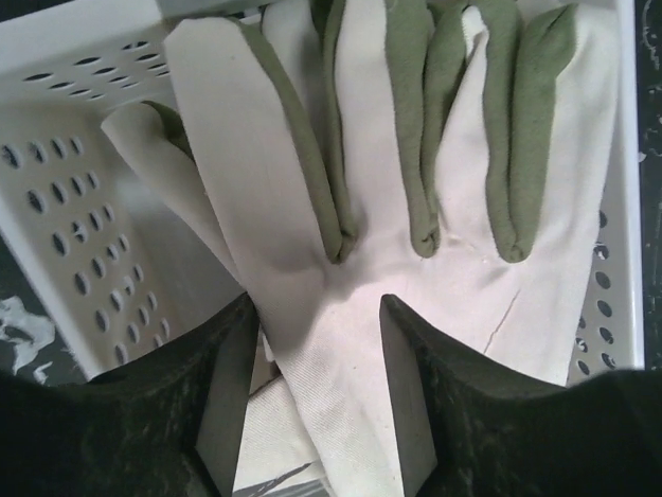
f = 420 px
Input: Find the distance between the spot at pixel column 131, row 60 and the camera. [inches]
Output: Roughly 5.2 in from the viewpoint.
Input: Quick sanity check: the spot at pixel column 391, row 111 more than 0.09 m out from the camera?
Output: yes
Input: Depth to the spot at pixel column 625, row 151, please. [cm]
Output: It's roughly 15.1 cm from the lens.
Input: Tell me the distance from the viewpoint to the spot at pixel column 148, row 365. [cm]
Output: I'd estimate 8.2 cm.
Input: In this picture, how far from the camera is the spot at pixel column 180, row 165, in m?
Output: Somewhere near 0.135 m.
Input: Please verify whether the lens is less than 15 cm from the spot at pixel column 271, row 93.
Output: yes
